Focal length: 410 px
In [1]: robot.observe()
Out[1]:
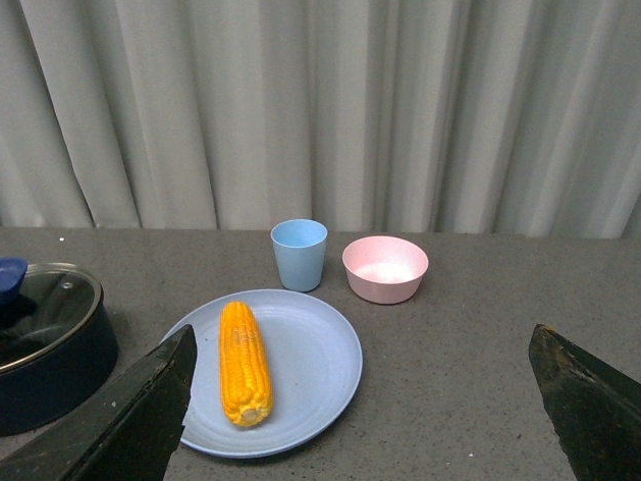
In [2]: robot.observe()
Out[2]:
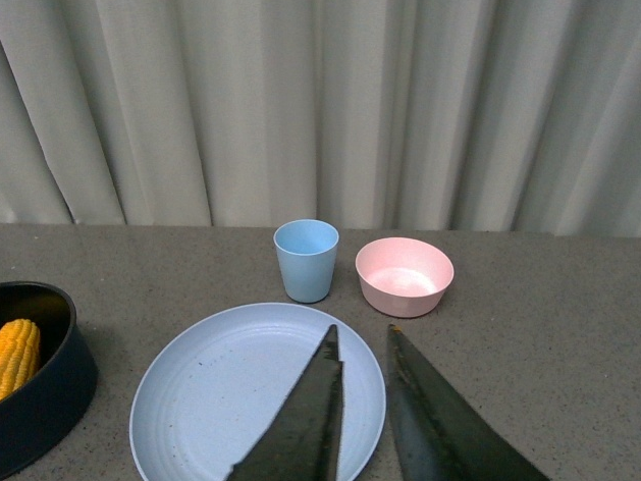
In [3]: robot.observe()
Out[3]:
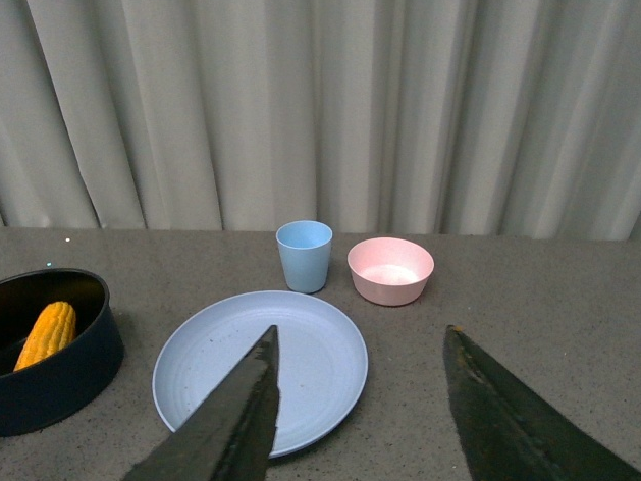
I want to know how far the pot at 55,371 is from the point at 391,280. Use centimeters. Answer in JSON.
{"estimate_cm": 42.3}
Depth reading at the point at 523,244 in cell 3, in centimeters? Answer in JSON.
{"estimate_cm": 69.6}
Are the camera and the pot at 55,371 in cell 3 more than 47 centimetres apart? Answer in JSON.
{"estimate": false}
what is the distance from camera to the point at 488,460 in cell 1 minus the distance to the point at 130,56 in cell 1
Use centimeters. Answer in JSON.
{"estimate_cm": -21.8}
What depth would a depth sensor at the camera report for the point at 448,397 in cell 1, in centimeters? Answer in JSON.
{"estimate_cm": 41.6}
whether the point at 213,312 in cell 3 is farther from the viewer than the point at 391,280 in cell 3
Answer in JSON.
{"estimate": false}
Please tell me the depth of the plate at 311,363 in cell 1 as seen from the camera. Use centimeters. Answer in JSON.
{"estimate_cm": 45.2}
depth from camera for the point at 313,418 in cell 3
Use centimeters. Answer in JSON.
{"estimate_cm": 38.9}
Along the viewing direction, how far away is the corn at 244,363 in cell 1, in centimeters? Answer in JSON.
{"estimate_cm": 39.4}
